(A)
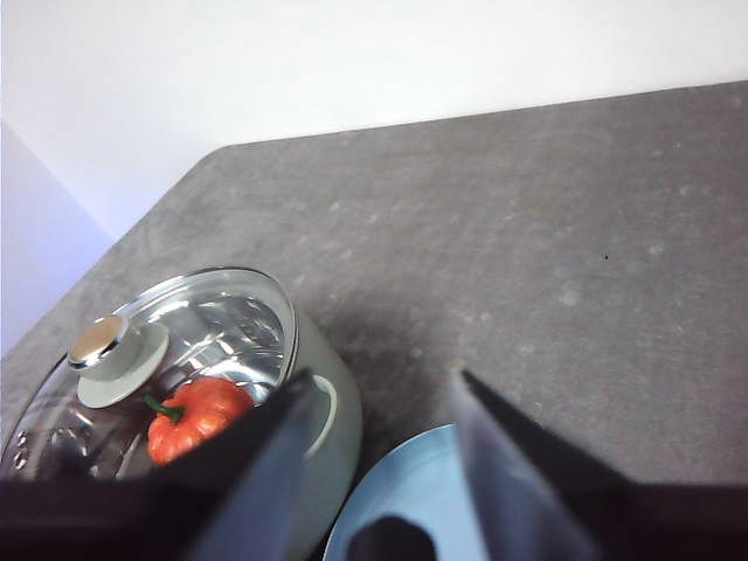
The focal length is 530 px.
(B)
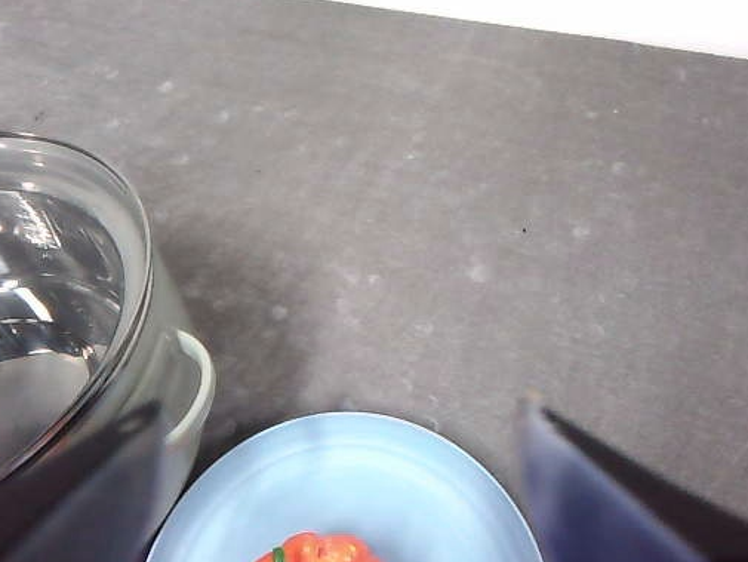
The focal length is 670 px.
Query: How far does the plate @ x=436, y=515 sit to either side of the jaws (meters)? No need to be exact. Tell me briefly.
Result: Approximately 0.05 m right.
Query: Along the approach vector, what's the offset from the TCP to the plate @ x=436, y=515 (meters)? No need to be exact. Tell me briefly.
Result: Roughly 0.18 m ahead of the tips.
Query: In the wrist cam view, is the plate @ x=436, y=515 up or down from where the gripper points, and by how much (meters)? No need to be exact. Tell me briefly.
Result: It's 0.17 m down.
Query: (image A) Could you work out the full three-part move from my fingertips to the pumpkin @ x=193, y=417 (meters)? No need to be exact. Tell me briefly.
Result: Move 0.14 m left, 0.17 m down and 0.21 m forward.
